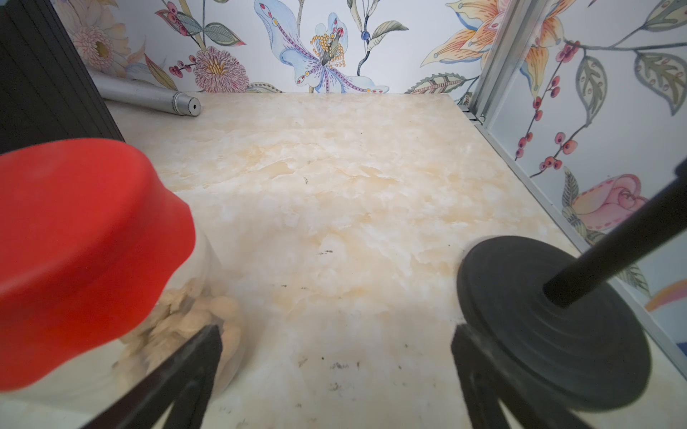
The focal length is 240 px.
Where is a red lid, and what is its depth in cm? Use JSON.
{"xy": [98, 233], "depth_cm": 6.2}
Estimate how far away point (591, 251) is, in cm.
14.0
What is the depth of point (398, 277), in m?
0.197
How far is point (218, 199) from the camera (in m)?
0.252
